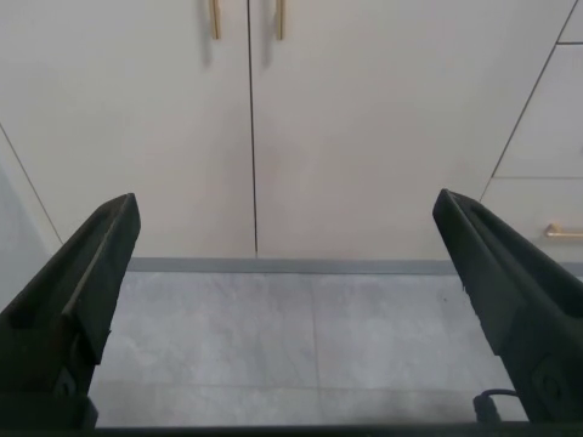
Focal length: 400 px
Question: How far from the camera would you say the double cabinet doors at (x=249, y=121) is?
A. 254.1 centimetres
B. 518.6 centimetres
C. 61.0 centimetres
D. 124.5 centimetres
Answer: C

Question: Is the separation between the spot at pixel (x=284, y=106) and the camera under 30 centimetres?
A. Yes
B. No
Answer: B

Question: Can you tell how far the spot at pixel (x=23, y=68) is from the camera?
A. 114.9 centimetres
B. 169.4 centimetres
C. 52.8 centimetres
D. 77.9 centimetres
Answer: C

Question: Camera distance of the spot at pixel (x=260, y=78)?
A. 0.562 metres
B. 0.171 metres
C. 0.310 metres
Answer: A

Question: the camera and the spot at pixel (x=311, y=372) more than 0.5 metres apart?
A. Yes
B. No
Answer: A

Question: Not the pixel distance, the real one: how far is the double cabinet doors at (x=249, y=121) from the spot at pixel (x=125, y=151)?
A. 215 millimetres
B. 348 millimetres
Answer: A

